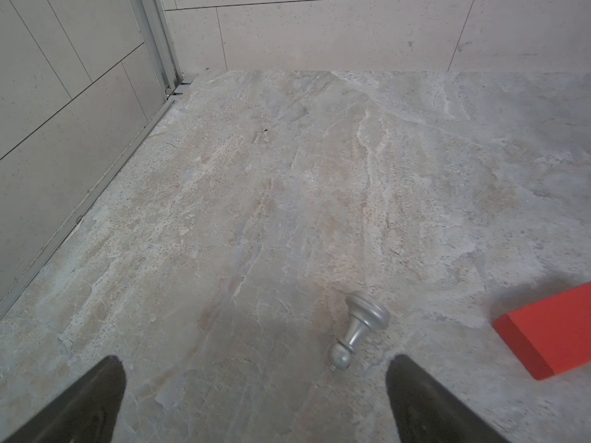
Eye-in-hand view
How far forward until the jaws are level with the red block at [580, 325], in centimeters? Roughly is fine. Looks like 3 cm.
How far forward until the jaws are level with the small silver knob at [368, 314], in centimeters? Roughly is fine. Looks like 4 cm.
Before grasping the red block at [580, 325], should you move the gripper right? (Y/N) Y.
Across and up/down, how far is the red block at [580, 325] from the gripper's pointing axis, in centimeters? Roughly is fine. Shift 16 cm to the right and 2 cm down.
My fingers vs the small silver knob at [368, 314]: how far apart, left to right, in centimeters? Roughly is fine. I'd say 6 cm to the right.
